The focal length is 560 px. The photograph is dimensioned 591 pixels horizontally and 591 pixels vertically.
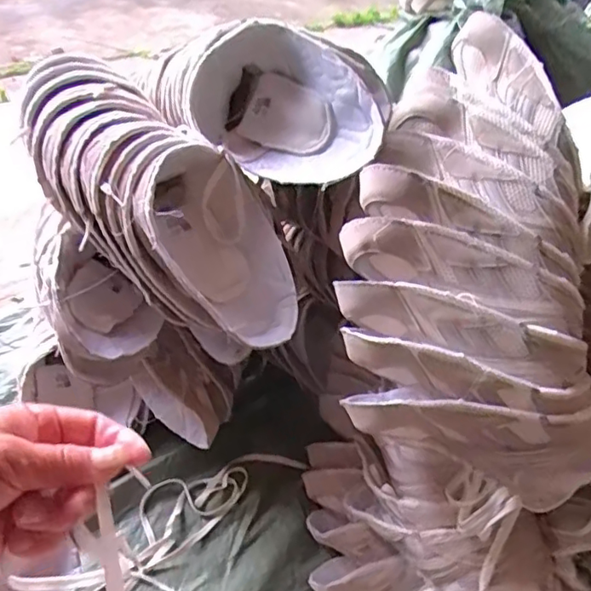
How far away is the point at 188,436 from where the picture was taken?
82.7 cm

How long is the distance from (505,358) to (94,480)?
0.340m

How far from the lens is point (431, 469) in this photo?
593 millimetres

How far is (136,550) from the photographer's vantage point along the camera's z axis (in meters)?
0.744

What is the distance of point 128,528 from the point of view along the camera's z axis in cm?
77.2

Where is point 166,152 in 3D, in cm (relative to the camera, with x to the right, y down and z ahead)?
(-13.2, -14.6, 57.6)

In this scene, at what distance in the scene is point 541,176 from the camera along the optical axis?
0.522 metres

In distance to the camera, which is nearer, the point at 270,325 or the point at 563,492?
the point at 563,492

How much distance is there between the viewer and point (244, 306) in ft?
2.026

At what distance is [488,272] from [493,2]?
76.8 cm

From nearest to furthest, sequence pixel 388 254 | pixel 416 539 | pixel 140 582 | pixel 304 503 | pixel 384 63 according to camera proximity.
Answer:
pixel 388 254
pixel 416 539
pixel 140 582
pixel 304 503
pixel 384 63

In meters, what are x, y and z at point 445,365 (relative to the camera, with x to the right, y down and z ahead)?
(0.127, 0.059, 0.476)

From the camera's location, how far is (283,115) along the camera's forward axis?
0.650 meters

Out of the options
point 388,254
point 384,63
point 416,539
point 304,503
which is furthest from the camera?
point 384,63

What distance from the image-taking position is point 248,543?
774 millimetres

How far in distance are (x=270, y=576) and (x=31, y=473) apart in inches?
21.27

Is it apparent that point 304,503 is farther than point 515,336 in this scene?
Yes

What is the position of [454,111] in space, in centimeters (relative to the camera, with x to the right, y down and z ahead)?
(16.0, -18.6, 56.8)

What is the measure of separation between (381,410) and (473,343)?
99 millimetres

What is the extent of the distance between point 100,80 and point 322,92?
26.0 centimetres

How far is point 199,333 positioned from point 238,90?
0.294 metres

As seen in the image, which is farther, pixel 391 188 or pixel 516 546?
pixel 516 546

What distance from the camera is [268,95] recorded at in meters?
0.666
